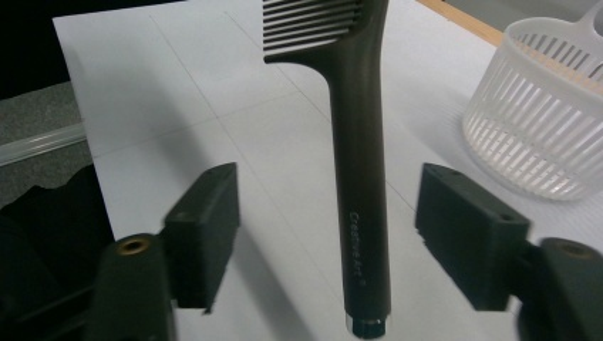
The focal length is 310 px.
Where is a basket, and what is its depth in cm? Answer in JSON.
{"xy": [532, 117], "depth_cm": 22.6}
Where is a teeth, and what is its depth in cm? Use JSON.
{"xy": [320, 16], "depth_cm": 11.2}
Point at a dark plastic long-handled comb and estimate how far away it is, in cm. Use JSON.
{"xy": [344, 41], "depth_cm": 10.2}
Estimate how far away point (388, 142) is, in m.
0.290
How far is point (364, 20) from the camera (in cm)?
10.3
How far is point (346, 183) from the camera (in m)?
0.110
